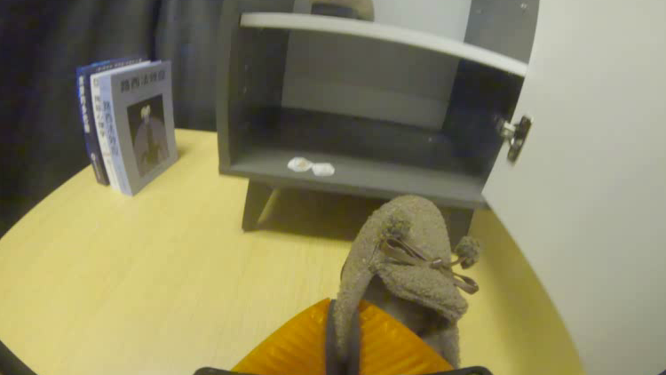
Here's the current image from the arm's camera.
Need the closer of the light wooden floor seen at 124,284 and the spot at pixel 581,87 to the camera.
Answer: The spot at pixel 581,87
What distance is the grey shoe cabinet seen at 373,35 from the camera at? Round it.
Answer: 25 cm
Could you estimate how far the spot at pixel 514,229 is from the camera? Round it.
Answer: 28 cm
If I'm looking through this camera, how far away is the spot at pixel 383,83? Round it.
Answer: 55 cm
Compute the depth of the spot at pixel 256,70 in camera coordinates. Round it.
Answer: 37 cm
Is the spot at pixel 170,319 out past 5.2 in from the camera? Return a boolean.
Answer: True
